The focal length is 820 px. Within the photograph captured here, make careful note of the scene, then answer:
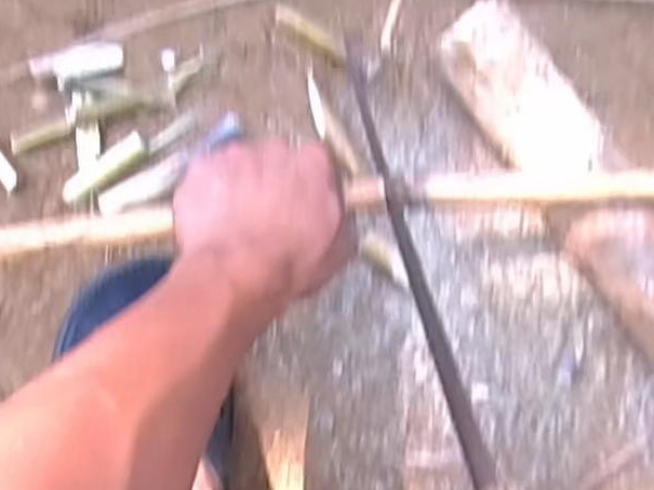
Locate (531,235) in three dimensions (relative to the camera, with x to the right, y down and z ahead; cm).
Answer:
(13.9, -0.6, 56.2)

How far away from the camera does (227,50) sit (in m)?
0.564

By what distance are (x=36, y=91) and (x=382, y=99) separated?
0.235m

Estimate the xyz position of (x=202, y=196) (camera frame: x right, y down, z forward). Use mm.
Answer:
(-65, -25, 425)

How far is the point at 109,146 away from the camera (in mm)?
548

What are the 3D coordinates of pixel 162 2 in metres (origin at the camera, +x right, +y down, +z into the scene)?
(-0.115, -0.169, 0.573)

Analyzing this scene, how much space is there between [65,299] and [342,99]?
0.749 ft

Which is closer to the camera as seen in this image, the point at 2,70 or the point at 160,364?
the point at 160,364

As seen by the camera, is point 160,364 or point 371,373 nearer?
point 160,364

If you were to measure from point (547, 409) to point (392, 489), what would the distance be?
0.378ft

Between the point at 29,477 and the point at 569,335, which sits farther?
the point at 569,335

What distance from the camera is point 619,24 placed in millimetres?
590

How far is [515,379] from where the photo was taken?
1.791ft

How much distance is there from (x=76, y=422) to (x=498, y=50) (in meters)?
0.368

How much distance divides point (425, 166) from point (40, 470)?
1.261 feet

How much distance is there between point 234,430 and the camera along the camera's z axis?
529 millimetres

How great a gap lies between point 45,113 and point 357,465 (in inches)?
12.34

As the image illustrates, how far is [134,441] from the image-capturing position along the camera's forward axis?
0.859 ft

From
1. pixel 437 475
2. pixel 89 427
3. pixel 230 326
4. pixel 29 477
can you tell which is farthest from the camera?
pixel 437 475

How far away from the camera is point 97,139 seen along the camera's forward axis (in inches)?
21.56

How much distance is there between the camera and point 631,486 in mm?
541

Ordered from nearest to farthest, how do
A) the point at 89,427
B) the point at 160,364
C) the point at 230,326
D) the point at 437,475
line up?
the point at 89,427
the point at 160,364
the point at 230,326
the point at 437,475

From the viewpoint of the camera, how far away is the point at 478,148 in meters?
0.567
